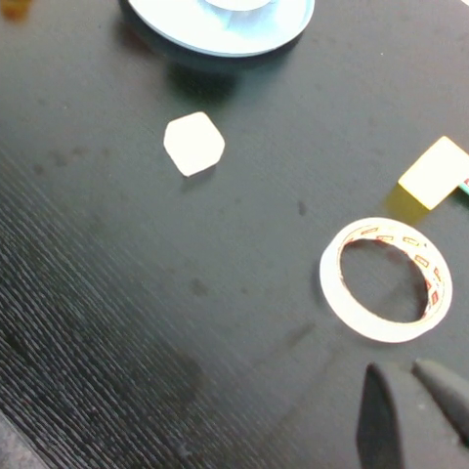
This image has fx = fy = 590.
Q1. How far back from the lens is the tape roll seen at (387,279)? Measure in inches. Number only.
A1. 17.7

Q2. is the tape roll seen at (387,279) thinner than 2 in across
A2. no

